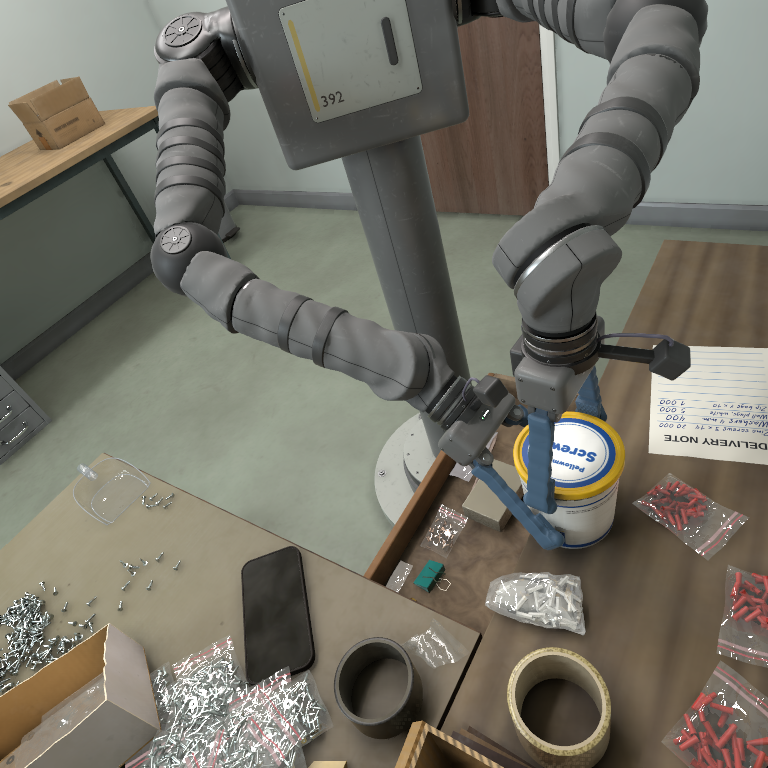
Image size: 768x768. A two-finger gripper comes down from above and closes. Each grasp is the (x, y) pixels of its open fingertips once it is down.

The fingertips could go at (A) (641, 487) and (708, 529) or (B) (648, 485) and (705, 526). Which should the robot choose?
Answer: B

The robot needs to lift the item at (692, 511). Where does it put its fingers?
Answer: [[654, 480], [696, 535]]

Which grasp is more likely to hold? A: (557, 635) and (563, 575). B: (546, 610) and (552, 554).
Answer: A

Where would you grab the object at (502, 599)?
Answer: [[535, 635], [545, 570]]

